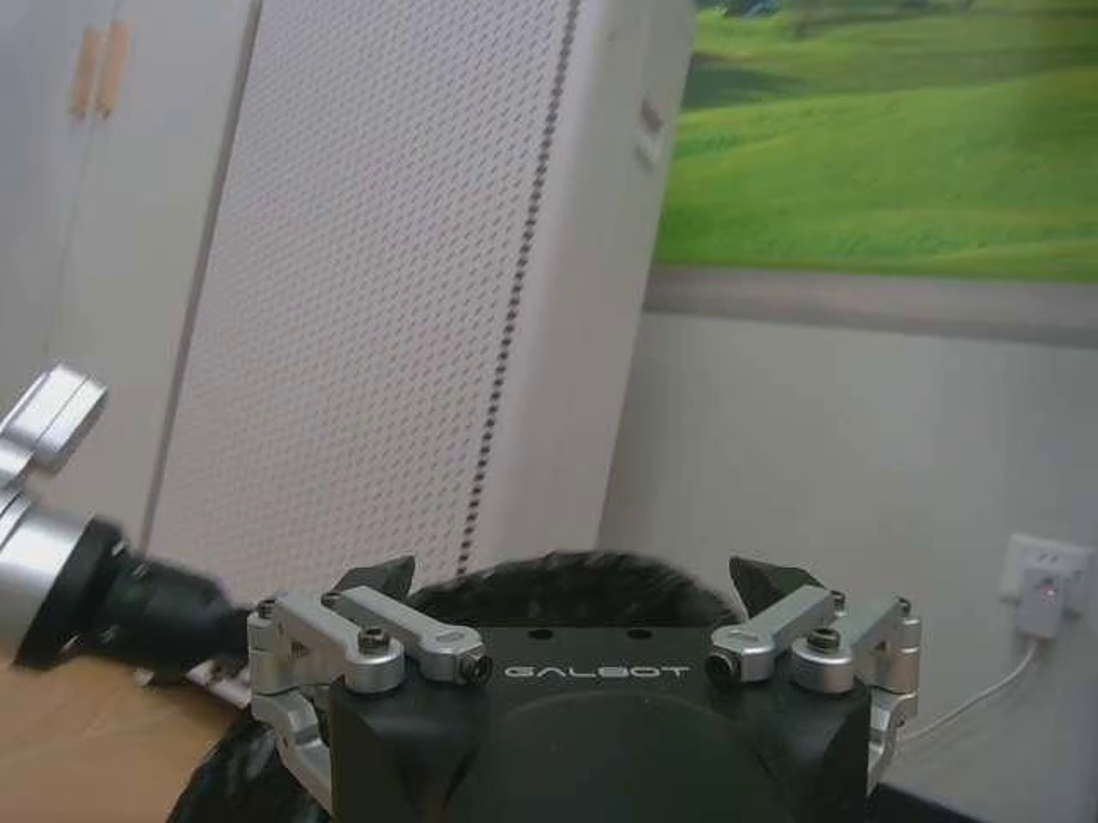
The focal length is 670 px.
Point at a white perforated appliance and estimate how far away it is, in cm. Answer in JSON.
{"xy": [402, 386], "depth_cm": 73.3}
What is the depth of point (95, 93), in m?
1.191
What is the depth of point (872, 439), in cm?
97.8
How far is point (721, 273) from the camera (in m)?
1.115
